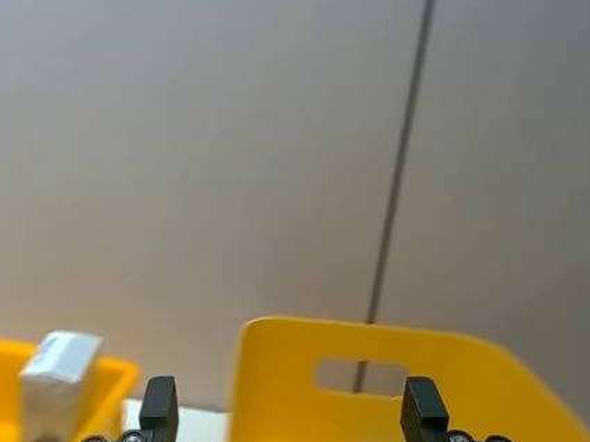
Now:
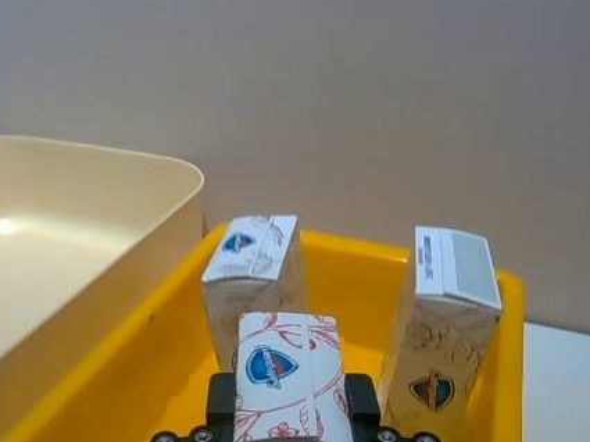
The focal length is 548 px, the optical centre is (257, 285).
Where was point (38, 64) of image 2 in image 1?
out of view
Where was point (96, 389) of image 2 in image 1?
out of view
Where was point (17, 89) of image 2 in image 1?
out of view
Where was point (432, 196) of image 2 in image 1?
[103, 312]
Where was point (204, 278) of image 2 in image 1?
out of view
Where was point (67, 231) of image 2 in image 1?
out of view
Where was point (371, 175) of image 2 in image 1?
[57, 296]
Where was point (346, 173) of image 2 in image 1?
[39, 294]
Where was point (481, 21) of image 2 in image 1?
[115, 193]
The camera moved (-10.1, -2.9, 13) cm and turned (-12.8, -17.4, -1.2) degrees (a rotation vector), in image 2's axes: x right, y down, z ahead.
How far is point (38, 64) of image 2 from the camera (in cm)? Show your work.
Match in image 1: out of view, so can't triangulate
Depth by eye ≈ 42.5 cm
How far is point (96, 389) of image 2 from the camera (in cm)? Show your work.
Match in image 1: out of view, so can't triangulate
Depth by eye ≈ 23.6 cm
